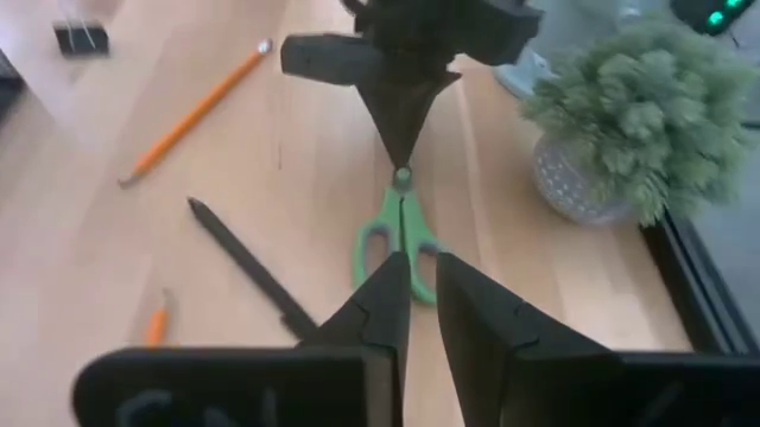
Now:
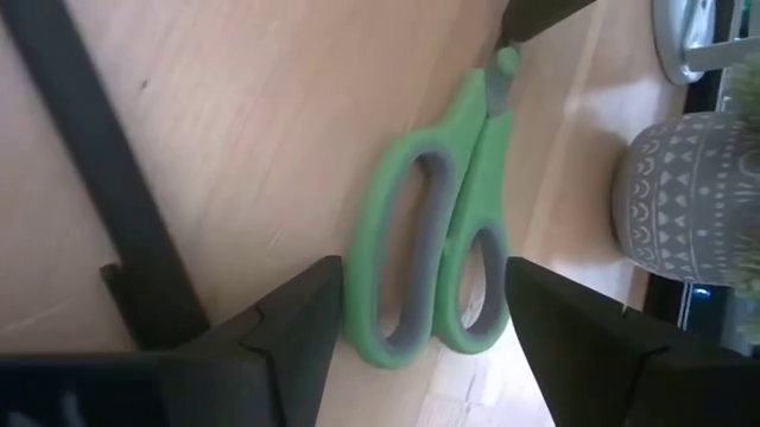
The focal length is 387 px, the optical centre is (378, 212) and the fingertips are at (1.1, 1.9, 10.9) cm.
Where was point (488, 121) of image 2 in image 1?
[403, 201]
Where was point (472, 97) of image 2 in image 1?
[387, 197]
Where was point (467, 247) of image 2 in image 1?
[416, 255]
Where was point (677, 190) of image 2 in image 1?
[552, 174]
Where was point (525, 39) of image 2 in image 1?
[407, 161]
